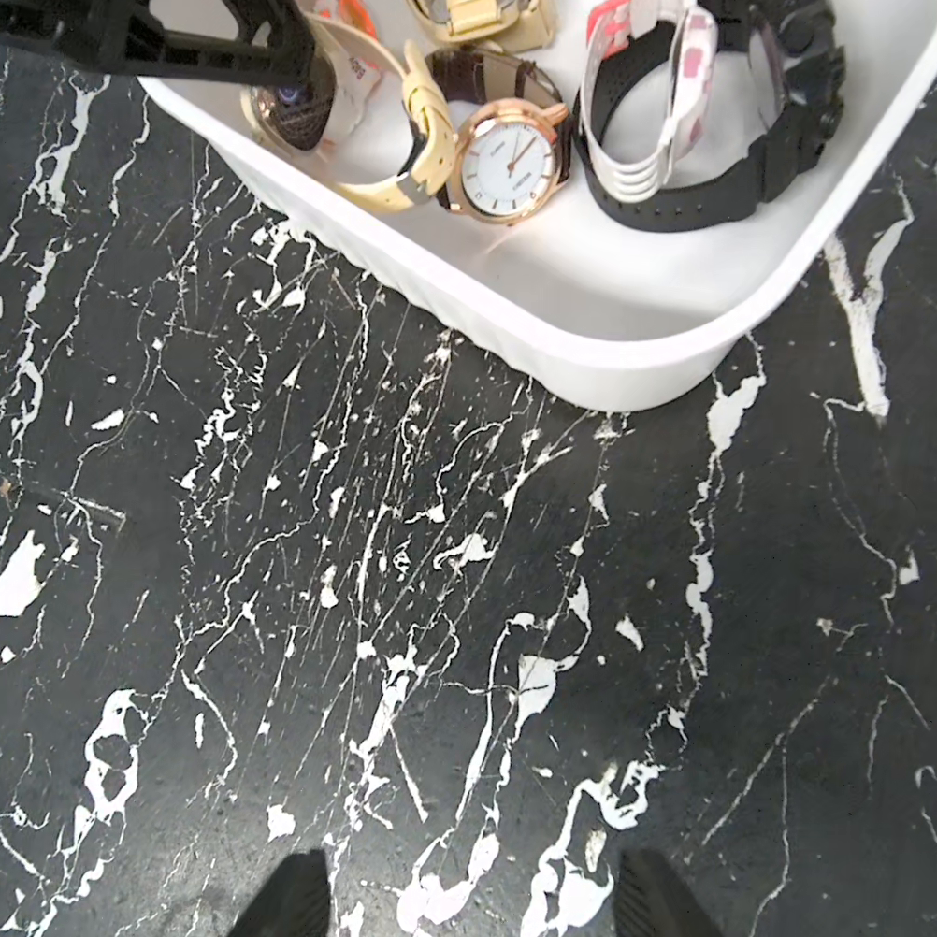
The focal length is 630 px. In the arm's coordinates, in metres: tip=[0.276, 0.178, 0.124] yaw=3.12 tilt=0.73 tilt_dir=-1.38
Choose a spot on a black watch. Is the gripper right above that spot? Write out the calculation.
Black watch: pixel (765, 1)
Where the gripper would land: (546, 781)
Offset right in the image ~ 0.076 m
Offset up in the image ~ 0.220 m
Image right, in the arm's axes = (cos(yaw), sin(yaw)) = (cos(3.12), sin(3.12)) = (-1.000, 0.022)
Image up, in the arm's axes = (-sin(yaw), cos(yaw)) = (-0.022, -1.000)
Move = offset right * image right + offset up * image up = 0.076 * (-1.000, 0.022) + 0.220 * (-0.022, -1.000) = (-0.081, -0.218) m
New position = tip + move = (0.276, 0.178) + (-0.081, -0.218) = (0.195, -0.040) m
Length of the move = sqrt((-0.081)**2 + (-0.218)**2) = 0.233 m
Lined up (within 0.02 m)? 0.233 >= 0.02, so no
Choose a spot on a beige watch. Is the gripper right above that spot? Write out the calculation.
Beige watch: pixel (478, 6)
Where the gripper would land: (546, 781)
Offset right in the image ~ -0.015 m
Offset up in the image ~ 0.245 m
Image right, in the arm's axes = (cos(yaw), sin(yaw)) = (cos(3.12), sin(3.12)) = (-1.000, 0.022)
Image up, in the arm's axes = (-sin(yaw), cos(yaw)) = (-0.022, -1.000)
Move = offset right * image right + offset up * image up = -0.015 * (-1.000, 0.022) + 0.245 * (-0.022, -1.000) = (0.010, -0.245) m
New position = tip + move = (0.276, 0.178) + (0.010, -0.245) = (0.286, -0.067) m
Length of the move = sqrt(0.010**2 + (-0.245)**2) = 0.245 m
Lined up (within 0.02 m)? 0.245 >= 0.02, so no
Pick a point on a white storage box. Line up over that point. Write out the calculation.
White storage box: pixel (609, 309)
Where the gripper would land: (546, 781)
Offset right in the image ~ 0.026 m
Offset up in the image ~ 0.153 m
Image right, in the arm's axes = (cos(yaw), sin(yaw)) = (cos(3.12), sin(3.12)) = (-1.000, 0.022)
Image up, in the arm's axes = (-sin(yaw), cos(yaw)) = (-0.022, -1.000)
Move = offset right * image right + offset up * image up = 0.026 * (-1.000, 0.022) + 0.153 * (-0.022, -1.000) = (-0.029, -0.152) m
New position = tip + move = (0.276, 0.178) + (-0.029, -0.152) = (0.247, 0.026) m
Length of the move = sqrt((-0.029)**2 + (-0.152)**2) = 0.155 m
Lined up to begin with (within 0.02 m)? 0.155 >= 0.02, so no
